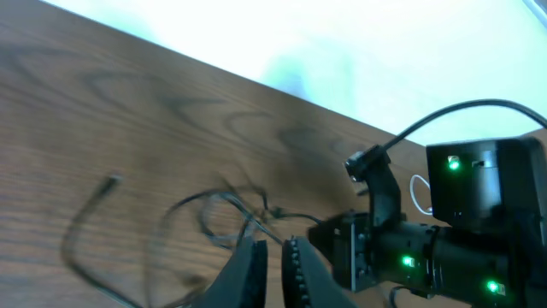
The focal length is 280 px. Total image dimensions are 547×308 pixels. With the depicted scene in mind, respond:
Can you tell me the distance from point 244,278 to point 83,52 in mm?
441

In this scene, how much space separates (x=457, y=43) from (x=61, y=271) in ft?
2.16

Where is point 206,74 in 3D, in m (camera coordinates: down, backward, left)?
(-0.138, -0.483, 0.120)

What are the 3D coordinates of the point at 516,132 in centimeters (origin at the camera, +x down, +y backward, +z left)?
(-6.1, -75.4, -66.2)

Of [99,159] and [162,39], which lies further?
[162,39]

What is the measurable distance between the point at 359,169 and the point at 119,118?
321mm

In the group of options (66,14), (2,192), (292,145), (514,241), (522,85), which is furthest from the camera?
(522,85)

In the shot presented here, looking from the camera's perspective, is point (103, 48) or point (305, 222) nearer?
point (103, 48)

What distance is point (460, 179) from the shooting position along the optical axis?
192mm

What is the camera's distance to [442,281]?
209mm

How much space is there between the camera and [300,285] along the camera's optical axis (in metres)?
0.07

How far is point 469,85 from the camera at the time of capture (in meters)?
0.58

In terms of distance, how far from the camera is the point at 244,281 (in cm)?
6.5

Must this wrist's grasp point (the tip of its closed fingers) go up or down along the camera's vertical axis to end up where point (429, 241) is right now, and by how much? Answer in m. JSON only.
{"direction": "down", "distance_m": 0.038}

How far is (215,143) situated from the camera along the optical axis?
446 mm

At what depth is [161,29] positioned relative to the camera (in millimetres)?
429

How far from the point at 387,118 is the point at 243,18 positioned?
0.44 m

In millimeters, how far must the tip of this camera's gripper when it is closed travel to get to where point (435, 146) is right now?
165

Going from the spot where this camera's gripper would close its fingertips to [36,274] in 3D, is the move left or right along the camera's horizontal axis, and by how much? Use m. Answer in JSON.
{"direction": "left", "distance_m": 0.243}

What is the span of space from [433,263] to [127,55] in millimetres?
464

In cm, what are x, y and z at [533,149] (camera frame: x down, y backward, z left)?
(-0.3, -16.9, -15.9)

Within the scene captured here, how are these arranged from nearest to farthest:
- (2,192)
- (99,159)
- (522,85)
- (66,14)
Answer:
(2,192), (99,159), (66,14), (522,85)

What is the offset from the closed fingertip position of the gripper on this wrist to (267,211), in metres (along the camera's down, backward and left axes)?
(0.060, -0.360, 0.013)

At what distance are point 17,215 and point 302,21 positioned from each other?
0.43m

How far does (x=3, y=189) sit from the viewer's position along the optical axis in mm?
289

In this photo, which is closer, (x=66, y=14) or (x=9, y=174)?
(x=9, y=174)

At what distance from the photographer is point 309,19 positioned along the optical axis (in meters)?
0.42
